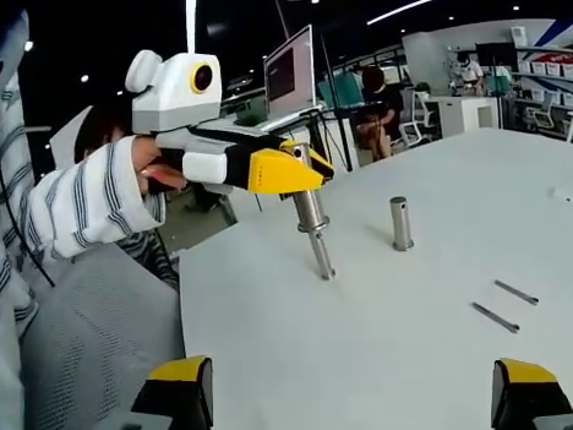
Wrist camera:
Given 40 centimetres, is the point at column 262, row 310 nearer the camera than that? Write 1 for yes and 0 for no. 1
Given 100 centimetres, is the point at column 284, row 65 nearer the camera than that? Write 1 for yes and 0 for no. 1
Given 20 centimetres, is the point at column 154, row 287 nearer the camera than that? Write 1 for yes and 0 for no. 0
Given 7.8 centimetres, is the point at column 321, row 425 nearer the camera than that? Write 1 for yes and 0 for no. 0
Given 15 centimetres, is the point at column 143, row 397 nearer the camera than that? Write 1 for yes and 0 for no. 1
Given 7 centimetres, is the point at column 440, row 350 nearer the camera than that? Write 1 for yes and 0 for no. 0
